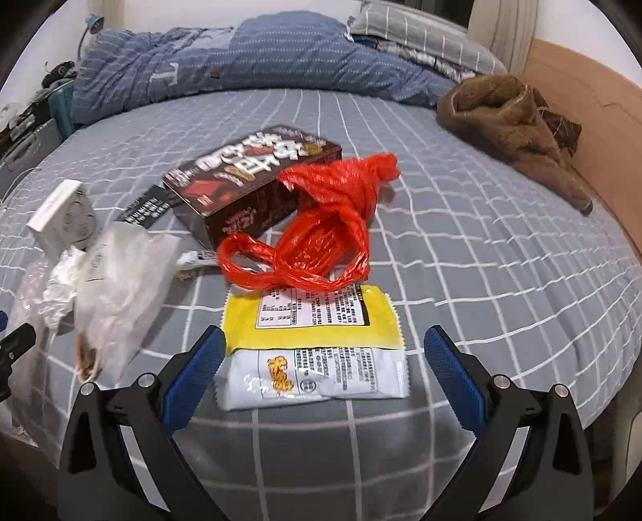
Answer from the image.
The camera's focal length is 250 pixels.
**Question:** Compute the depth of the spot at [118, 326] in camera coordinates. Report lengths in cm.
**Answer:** ~11 cm

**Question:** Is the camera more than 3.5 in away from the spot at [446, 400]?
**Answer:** yep

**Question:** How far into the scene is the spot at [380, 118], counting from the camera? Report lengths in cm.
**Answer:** ~50 cm

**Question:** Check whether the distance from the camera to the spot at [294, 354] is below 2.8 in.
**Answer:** nope

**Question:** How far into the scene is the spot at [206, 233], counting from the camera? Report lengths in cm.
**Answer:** ~16 cm

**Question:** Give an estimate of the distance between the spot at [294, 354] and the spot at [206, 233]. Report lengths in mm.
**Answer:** ~103 mm

